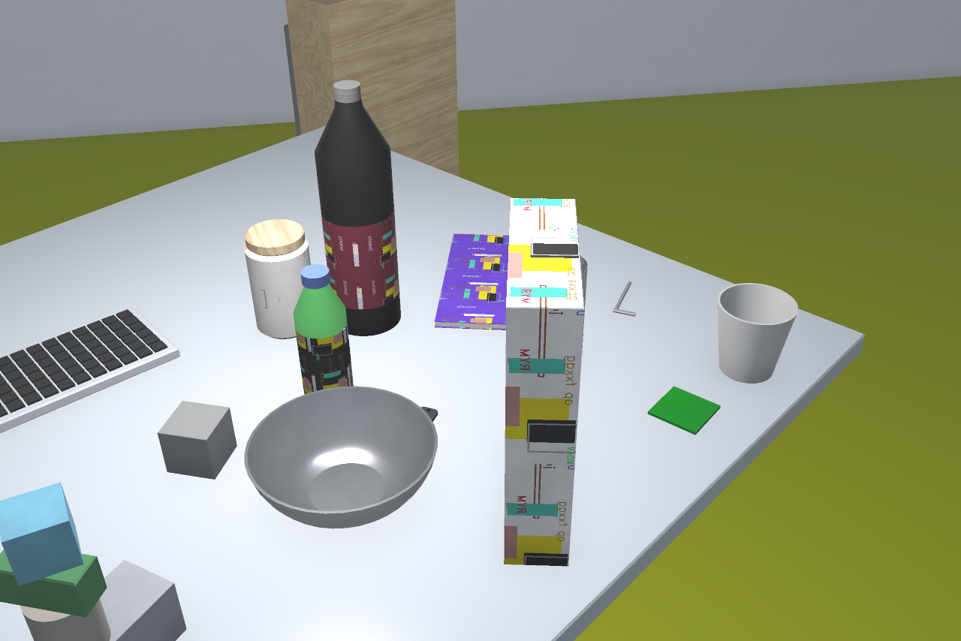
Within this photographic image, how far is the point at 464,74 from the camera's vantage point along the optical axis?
3.733m

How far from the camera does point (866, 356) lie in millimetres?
2386

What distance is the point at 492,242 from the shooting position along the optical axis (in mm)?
1382

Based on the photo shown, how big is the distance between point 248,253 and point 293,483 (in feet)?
1.031

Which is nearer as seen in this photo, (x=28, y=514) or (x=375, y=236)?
(x=28, y=514)

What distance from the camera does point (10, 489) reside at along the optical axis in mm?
973

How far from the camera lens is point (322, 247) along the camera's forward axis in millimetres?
1394

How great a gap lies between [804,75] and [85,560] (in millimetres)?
3861

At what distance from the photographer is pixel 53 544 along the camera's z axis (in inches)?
26.36

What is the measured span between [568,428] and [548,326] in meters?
0.103

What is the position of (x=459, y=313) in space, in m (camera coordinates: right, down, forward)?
(-0.027, -0.009, 1.225)

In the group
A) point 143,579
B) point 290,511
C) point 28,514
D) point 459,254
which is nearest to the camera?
point 28,514

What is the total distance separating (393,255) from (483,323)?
145 mm

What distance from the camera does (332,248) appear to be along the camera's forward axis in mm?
1143

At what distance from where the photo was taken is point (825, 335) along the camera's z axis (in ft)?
3.915

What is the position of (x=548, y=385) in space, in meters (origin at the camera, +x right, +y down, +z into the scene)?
(0.055, 0.052, 0.767)
